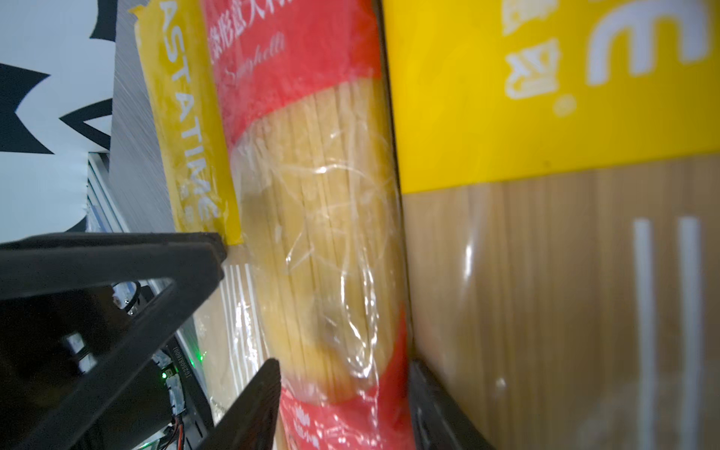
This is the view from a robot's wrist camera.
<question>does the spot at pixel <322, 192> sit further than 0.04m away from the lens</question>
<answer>Yes.</answer>
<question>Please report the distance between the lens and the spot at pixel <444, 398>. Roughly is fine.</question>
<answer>Close to 7cm.</answer>
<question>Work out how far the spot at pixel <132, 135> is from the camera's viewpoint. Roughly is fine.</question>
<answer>It's about 26cm away.</answer>
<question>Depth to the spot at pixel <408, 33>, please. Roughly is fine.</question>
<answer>Around 7cm.</answer>
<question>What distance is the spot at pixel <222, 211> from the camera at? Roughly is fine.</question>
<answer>Depth: 14cm.</answer>
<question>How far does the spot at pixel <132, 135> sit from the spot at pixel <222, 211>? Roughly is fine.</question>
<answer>Best guess: 21cm.</answer>
